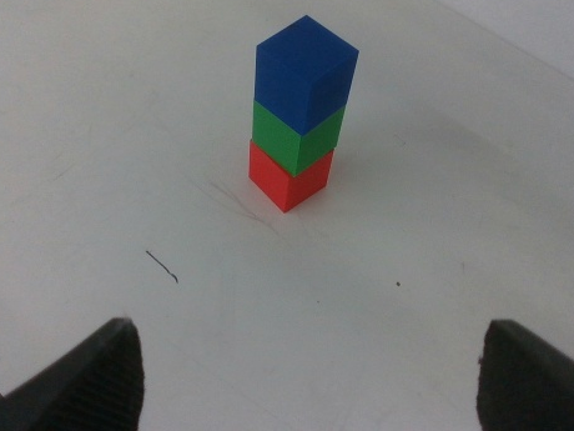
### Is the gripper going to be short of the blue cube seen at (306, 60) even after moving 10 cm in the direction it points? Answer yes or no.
yes

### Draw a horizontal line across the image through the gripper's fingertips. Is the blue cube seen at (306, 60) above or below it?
above

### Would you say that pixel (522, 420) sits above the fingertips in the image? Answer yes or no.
no

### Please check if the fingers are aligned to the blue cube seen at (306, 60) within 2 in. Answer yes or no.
yes

